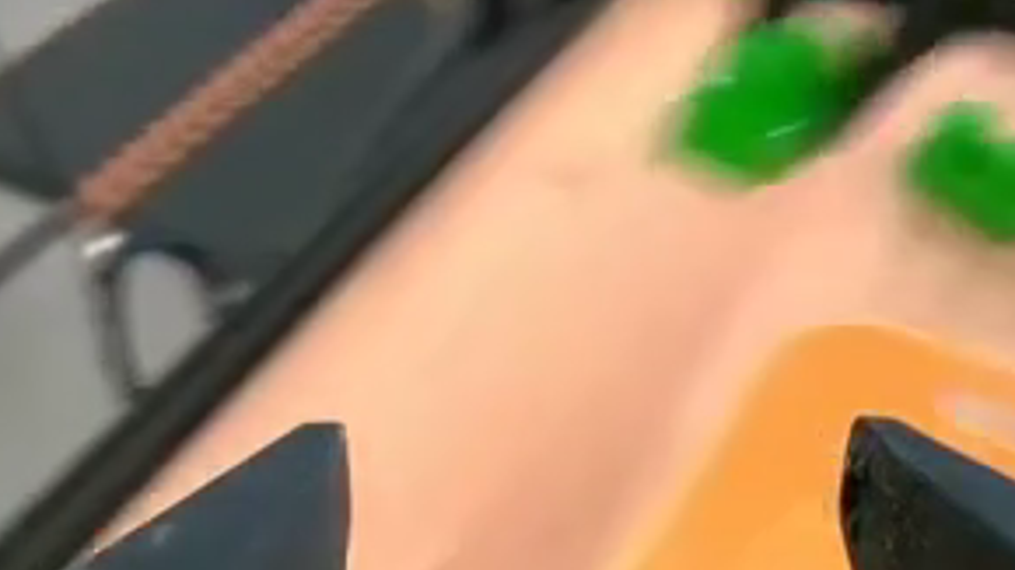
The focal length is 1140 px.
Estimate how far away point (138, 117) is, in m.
2.129
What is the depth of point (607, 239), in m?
0.515
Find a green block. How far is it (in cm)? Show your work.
Position in the image: (981, 173)
Endpoints: (961, 220), (1013, 137)
Span in pixels = sqrt((1013 - 961)^2 + (220 - 137)^2) = 98 px
True span ≈ 4.1 cm
Distance = focal length * true span / span in pixels = 1140 * 4.1 / 98 = 47.7 cm
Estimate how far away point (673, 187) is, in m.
0.539
